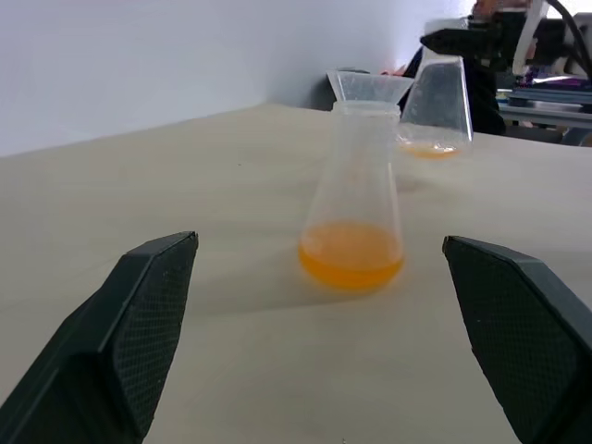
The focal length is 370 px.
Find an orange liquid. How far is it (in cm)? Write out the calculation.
Location: (334, 247)
Edges: (299, 255), (401, 255)
Size in the image = 401 - 299 = 102 px
True size: about 7.8 cm
Depth = focal length * true size / size in the image = 370 * 7.8 / 102 = 28.3 cm
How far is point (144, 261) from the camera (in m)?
0.072
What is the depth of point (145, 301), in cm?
6.7
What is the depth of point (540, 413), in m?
0.064
